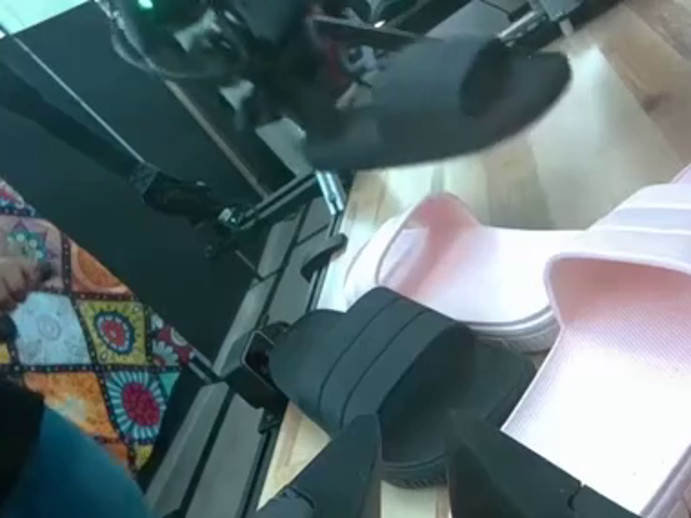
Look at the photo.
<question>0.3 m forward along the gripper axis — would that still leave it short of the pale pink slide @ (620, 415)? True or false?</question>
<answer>false</answer>
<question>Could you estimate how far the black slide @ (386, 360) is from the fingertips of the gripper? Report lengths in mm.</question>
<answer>213 mm</answer>
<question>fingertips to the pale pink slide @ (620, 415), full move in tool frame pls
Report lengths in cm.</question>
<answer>right 9.6 cm / down 6.1 cm / forward 11.6 cm</answer>
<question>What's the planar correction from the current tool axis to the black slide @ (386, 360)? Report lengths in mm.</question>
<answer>right 4 mm / down 73 mm</answer>
